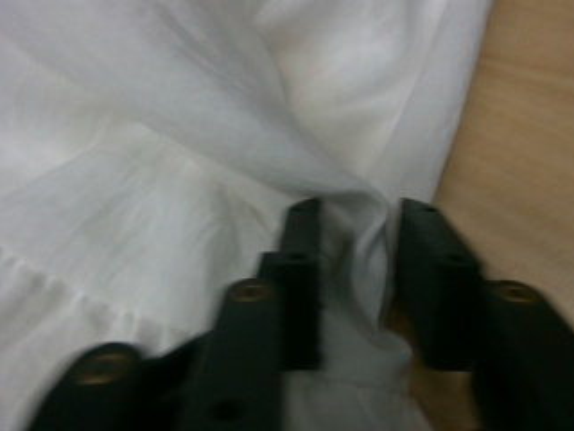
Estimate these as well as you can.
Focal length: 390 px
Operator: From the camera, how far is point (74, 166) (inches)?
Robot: ~5 in
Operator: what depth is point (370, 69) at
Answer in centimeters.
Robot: ~13 cm
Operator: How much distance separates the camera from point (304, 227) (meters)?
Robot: ~0.08 m
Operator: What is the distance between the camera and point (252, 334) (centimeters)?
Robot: ~6 cm
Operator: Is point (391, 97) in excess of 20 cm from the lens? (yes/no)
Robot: no
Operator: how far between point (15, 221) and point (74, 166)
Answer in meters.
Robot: ~0.02 m
